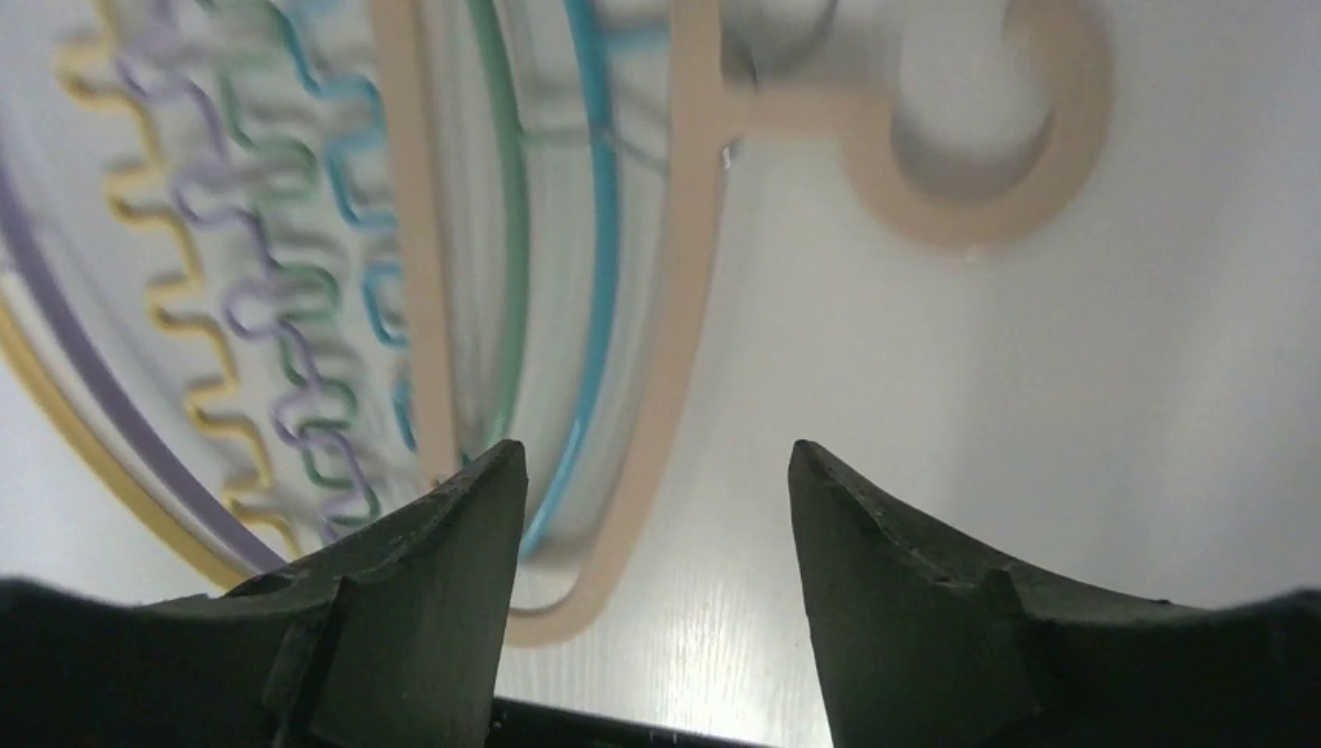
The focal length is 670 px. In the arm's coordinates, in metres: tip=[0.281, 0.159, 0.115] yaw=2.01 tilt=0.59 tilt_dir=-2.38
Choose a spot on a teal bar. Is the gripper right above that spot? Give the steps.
Teal bar: at (600, 234)
Where the gripper would land: (719, 328)
Offset right in the picture ≈ -0.044 m
Offset up in the picture ≈ 0.033 m
Picture right, in the arm's axes = (cos(yaw), sin(yaw)) = (cos(2.01), sin(2.01)) = (-0.425, 0.905)
Picture up, in the arm's axes = (-sin(yaw), cos(yaw)) = (-0.905, -0.425)
Move = offset right × picture right + offset up × picture up = -0.044 × (-0.425, 0.905) + 0.033 × (-0.905, -0.425) = (-0.011, -0.054) m
Goal = tip + move = (0.281, 0.159) + (-0.011, -0.054) = (0.270, 0.105) m
Length of the move = √((-0.011)² + (-0.054)²) = 0.055 m
Lined up (within 0.02 m)? 0.055 ≥ 0.02, so no
